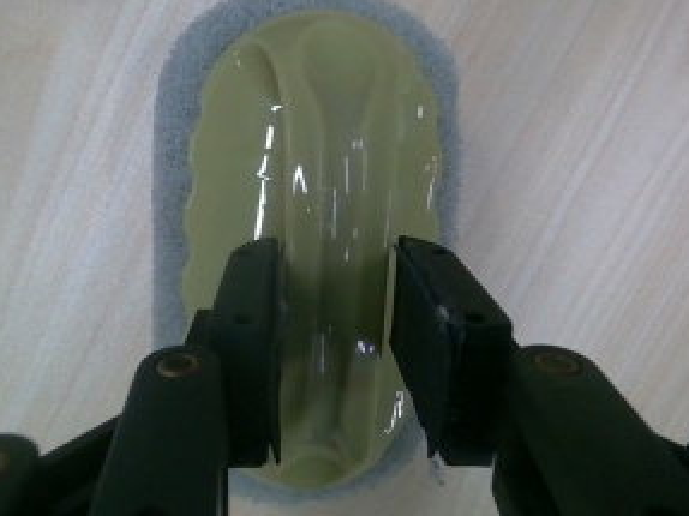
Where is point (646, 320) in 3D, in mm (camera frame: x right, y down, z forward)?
(101, 21, 187)

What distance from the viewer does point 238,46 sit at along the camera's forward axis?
11.2 cm

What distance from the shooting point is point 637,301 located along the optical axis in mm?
185

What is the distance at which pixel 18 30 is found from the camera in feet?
0.433

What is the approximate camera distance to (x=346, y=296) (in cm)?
10.5

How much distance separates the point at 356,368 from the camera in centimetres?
10.7

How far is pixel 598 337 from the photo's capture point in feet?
0.604

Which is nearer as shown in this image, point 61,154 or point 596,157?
point 61,154

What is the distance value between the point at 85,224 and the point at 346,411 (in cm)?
9.3

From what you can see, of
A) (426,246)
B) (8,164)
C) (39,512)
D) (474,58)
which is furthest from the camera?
(474,58)

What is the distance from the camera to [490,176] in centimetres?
16.7

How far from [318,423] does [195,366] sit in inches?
1.80

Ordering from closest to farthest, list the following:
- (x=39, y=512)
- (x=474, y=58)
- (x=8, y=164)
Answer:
(x=39, y=512) < (x=8, y=164) < (x=474, y=58)

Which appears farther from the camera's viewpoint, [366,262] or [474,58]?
[474,58]

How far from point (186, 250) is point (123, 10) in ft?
0.229

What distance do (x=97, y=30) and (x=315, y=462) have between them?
126mm

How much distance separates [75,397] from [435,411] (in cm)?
11.8

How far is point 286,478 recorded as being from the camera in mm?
109

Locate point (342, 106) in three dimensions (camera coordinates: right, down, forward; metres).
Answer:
(-0.001, -0.031, 0.106)

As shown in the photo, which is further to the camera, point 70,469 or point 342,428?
point 342,428

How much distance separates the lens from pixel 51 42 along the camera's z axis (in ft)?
0.441

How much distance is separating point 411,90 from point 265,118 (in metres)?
0.037

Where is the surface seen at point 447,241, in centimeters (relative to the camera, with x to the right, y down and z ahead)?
(3.1, -0.5, 16.7)
